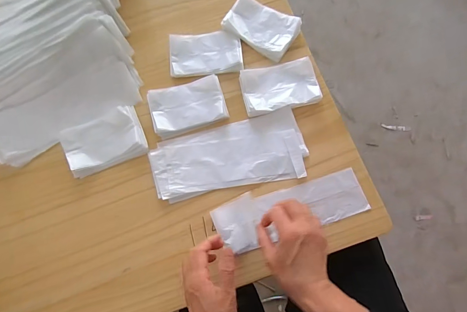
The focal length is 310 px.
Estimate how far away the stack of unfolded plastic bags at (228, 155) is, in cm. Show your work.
Edge pixels: (154, 183), (304, 141)
Actual size ≈ 26.5 cm
Apparent size = √((304 − 154)² + (183 − 141)²) = 156 px
Distance = focal length × actual size / apparent size = 310 × 26.5 / 156 = 52.7 cm
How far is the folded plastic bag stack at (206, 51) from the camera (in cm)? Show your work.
Edge pixels: (169, 58), (242, 51)
Actual size ≈ 13.5 cm
Apparent size = √((242 − 169)² + (58 − 51)²) = 73 px
Distance = focal length × actual size / apparent size = 310 × 13.5 / 73 = 57.3 cm
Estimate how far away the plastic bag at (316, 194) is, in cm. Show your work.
Edge pixels: (217, 233), (359, 185)
Actual size ≈ 24.0 cm
Apparent size = √((359 − 217)² + (233 − 185)²) = 150 px
Distance = focal length × actual size / apparent size = 310 × 24.0 / 150 = 49.6 cm
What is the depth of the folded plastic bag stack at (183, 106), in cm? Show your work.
Edge pixels: (151, 116), (224, 97)
Actual size ≈ 13.3 cm
Apparent size = √((224 − 151)² + (116 − 97)²) = 75 px
Distance = focal length × actual size / apparent size = 310 × 13.3 / 75 = 55.0 cm
